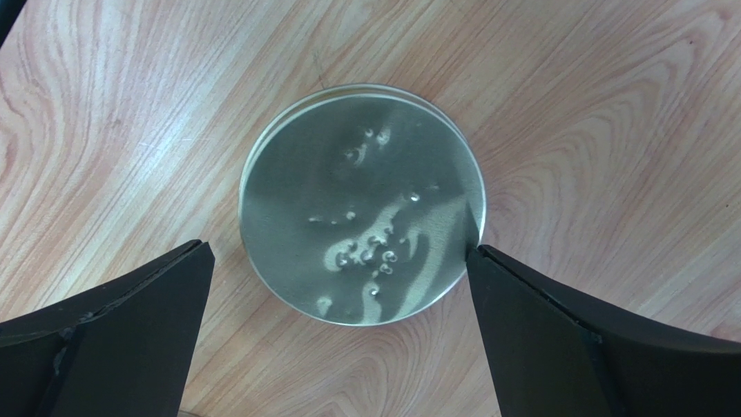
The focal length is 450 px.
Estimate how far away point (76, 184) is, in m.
0.153
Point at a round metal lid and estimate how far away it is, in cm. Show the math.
Position in the image: (362, 207)
Endpoints: (239, 205), (485, 205)
Apparent size = 485 − 239 = 246 px
Actual size ≈ 8.1 cm
Depth = focal length × actual size ÷ apparent size = 450 × 8.1 ÷ 246 = 14.8 cm
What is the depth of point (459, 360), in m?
0.182
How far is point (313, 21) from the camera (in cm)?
13.9
